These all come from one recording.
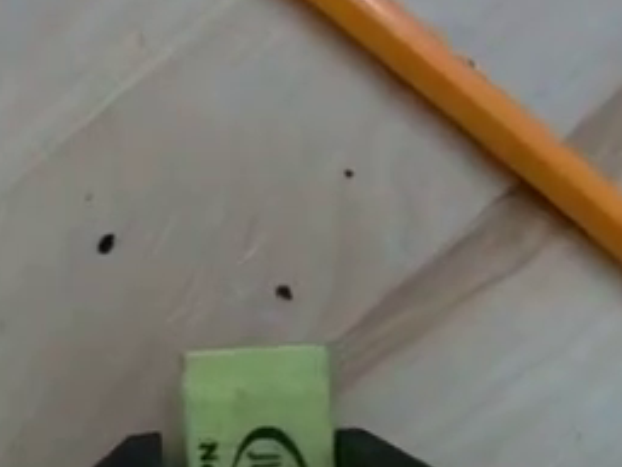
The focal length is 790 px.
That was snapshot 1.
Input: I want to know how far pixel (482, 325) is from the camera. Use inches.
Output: Approximately 4.5 in.
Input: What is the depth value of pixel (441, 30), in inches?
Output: Approximately 4.8 in.
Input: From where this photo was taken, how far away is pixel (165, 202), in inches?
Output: Approximately 4.2 in.
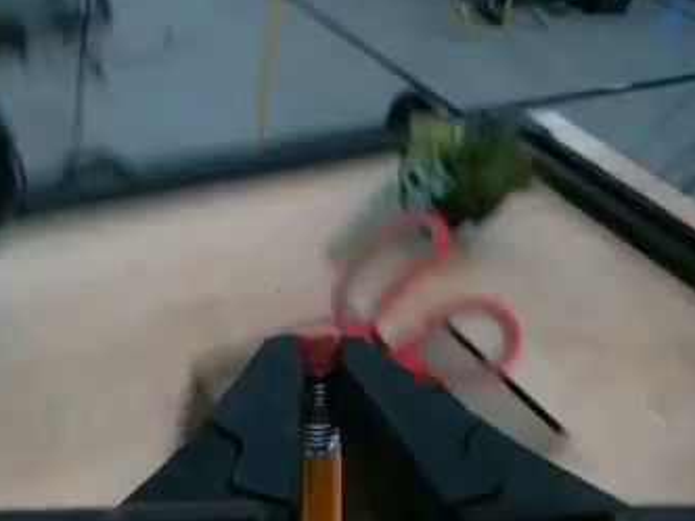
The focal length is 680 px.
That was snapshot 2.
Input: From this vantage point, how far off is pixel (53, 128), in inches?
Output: Approximately 82.4 in.
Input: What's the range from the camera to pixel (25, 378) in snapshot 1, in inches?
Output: Approximately 3.9 in.
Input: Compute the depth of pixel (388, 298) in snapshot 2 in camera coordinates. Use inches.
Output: Approximately 21.3 in.
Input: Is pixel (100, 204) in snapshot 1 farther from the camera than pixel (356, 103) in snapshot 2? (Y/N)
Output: N.
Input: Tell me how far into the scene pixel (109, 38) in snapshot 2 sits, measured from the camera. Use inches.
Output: Approximately 105.7 in.
